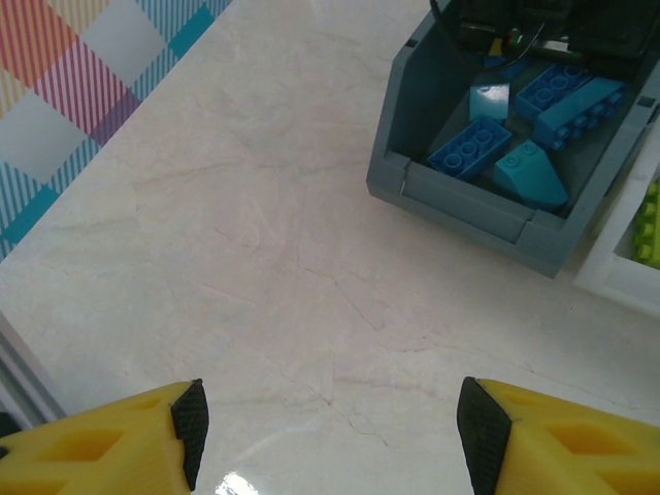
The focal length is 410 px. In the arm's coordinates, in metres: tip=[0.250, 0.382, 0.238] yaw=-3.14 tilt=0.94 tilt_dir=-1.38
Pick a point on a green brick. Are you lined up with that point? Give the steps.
Green brick: pixel (649, 222)
Going straight down, the gripper lands at: (412, 432)
Offset right in the image: about 0.172 m
Offset up in the image: about 0.125 m
Image right, in the arm's axes = (cos(yaw), sin(yaw)) = (cos(-3.14), sin(-3.14)) = (-1.000, -0.002)
Image up, in the arm's axes = (-sin(yaw), cos(yaw)) = (0.002, -1.000)
Move = offset right * image right + offset up * image up = 0.172 * (-1.000, -0.002) + 0.125 * (0.002, -1.000) = (-0.172, -0.125) m
Target = tip + move = (0.250, 0.382) + (-0.172, -0.125) = (0.078, 0.257) m
Length of the move = sqrt((-0.172)^2 + (-0.125)^2) = 0.213 m
Lined up (within 0.02 m)? 0.213 >= 0.02, so no
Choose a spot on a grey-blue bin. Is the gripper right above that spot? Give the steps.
Grey-blue bin: pixel (465, 201)
Going straight down, the gripper lands at: (412, 432)
Offset right in the image: about 0.055 m
Offset up in the image: about 0.145 m
Image right, in the arm's axes = (cos(yaw), sin(yaw)) = (cos(-3.14), sin(-3.14)) = (-1.000, -0.002)
Image up, in the arm's axes = (-sin(yaw), cos(yaw)) = (0.002, -1.000)
Move = offset right * image right + offset up * image up = 0.055 * (-1.000, -0.002) + 0.145 * (0.002, -1.000) = (-0.055, -0.145) m
Target = tip + move = (0.250, 0.382) + (-0.055, -0.145) = (0.195, 0.237) m
Length of the move = sqrt((-0.055)^2 + (-0.145)^2) = 0.155 m
Lined up (within 0.02 m)? 0.155 >= 0.02, so no
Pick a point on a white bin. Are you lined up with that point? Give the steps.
White bin: pixel (619, 274)
Going straight down, the gripper lands at: (412, 432)
Offset right in the image: about 0.140 m
Offset up in the image: about 0.086 m
Image right, in the arm's axes = (cos(yaw), sin(yaw)) = (cos(-3.14), sin(-3.14)) = (-1.000, -0.002)
Image up, in the arm's axes = (-sin(yaw), cos(yaw)) = (0.002, -1.000)
Move = offset right * image right + offset up * image up = 0.140 * (-1.000, -0.002) + 0.086 * (0.002, -1.000) = (-0.140, -0.086) m
Target = tip + move = (0.250, 0.382) + (-0.140, -0.086) = (0.110, 0.296) m
Length of the move = sqrt((-0.140)^2 + (-0.086)^2) = 0.164 m
Lined up (within 0.02 m)? 0.164 >= 0.02, so no
